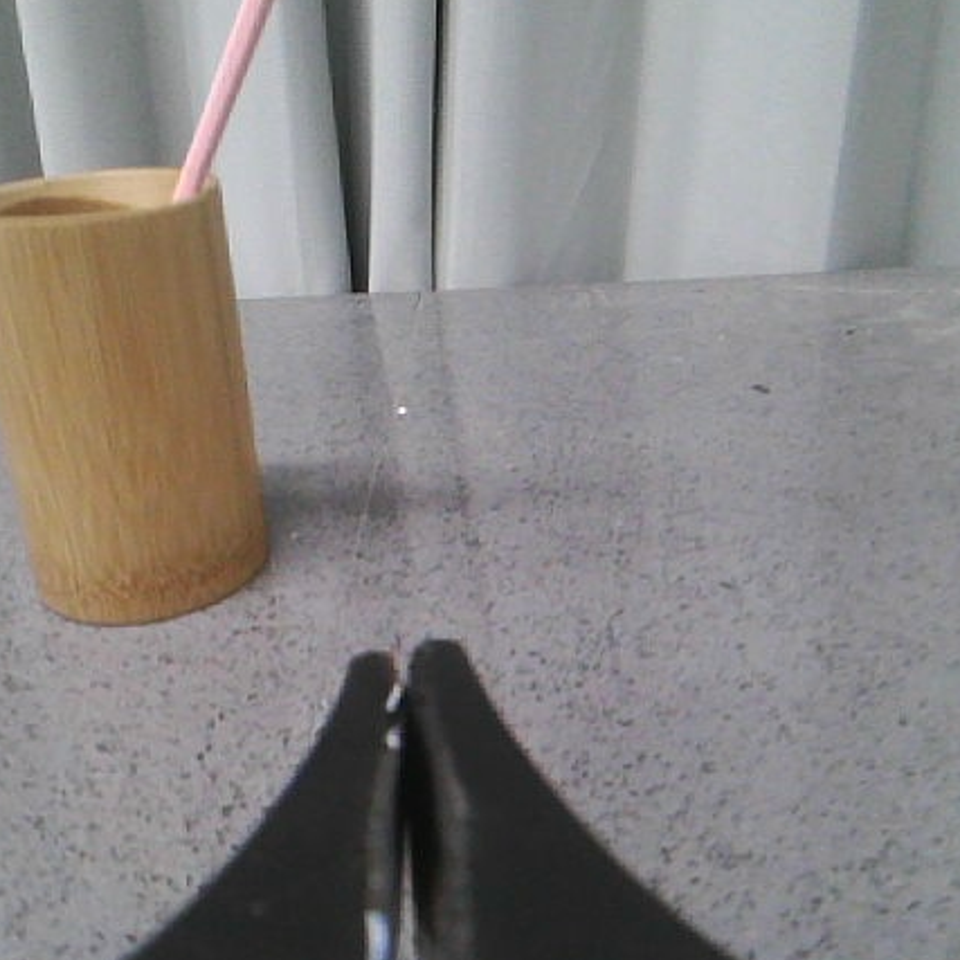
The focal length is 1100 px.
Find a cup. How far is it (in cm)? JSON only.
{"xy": [100, 279], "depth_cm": 30.5}
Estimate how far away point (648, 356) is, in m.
0.552
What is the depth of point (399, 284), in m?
0.692
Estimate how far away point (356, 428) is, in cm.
49.2
